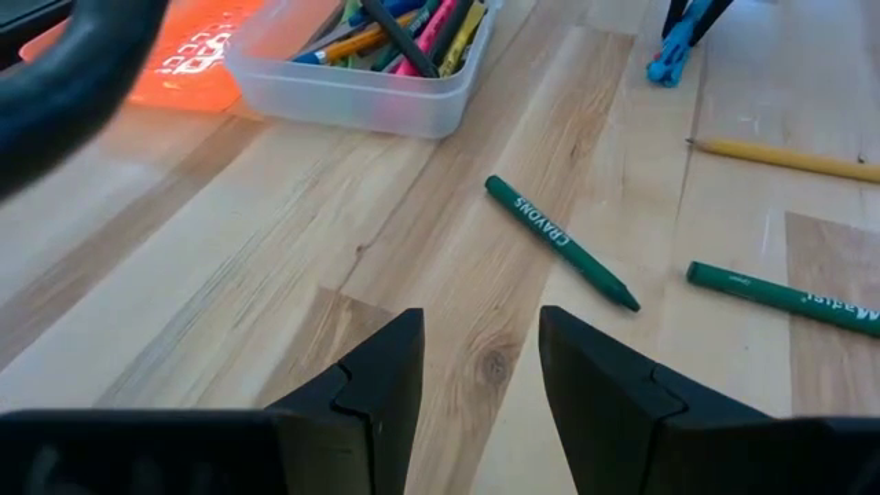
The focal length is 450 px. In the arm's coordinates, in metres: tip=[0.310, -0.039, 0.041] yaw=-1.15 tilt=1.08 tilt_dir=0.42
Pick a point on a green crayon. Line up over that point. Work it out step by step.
Green crayon: pixel (517, 205)
Where the gripper would land: (474, 413)
Error right in the image ≈ 0.023 m
Error up in the image ≈ 0.091 m
Image right, in the arm's axes = (cos(yaw), sin(yaw)) = (cos(-1.15), sin(-1.15)) = (0.408, -0.913)
Image up, in the arm's axes = (-sin(yaw), cos(yaw)) = (0.913, 0.408)
Move = error right × image right + error up × image up = 0.023 × (0.408, -0.913) + 0.091 × (0.913, 0.408) = (0.092, 0.016) m
New position = tip + move = (0.310, -0.039) + (0.092, 0.016) = (0.402, -0.023) m
Length of the move = √(0.092² + 0.016²) = 0.093 m
Already lined up (within 0.02 m)? 0.093 ≥ 0.02, so no
